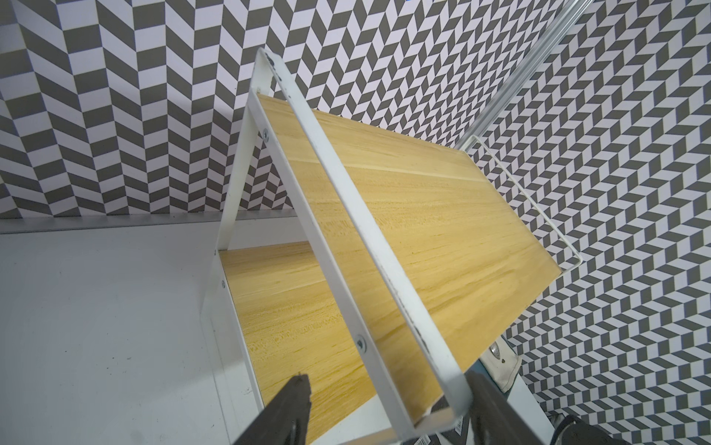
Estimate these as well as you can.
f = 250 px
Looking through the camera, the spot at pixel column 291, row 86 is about 132 millimeters away.
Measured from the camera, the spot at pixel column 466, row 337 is 145 millimeters away.
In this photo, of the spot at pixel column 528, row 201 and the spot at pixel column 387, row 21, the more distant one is the spot at pixel column 528, row 201.
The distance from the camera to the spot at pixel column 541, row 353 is 688 millimeters.
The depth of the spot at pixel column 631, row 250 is 542 millimeters.
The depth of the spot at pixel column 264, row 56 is 139 millimeters.
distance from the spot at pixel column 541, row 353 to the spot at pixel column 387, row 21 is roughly 821 millimeters
